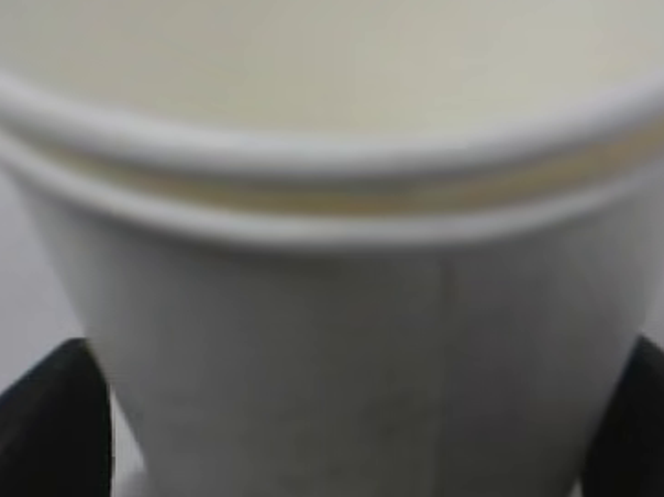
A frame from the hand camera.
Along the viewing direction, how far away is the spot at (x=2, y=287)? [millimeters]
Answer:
The distance between the lens and the spot at (x=2, y=287) is 173 millimeters.
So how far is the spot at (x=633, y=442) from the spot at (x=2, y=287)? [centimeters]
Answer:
The direct distance between the spot at (x=633, y=442) and the spot at (x=2, y=287) works out to 12.0 centimeters.
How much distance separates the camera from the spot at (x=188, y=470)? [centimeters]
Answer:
The estimated depth of the spot at (x=188, y=470) from the camera is 9.4 centimeters.
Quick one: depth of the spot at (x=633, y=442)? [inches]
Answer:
From the viewpoint of this photo, the spot at (x=633, y=442) is 4.1 inches away.
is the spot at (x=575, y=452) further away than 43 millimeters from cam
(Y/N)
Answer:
Y.
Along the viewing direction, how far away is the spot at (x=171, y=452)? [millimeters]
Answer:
In camera coordinates, the spot at (x=171, y=452) has a depth of 94 millimeters.
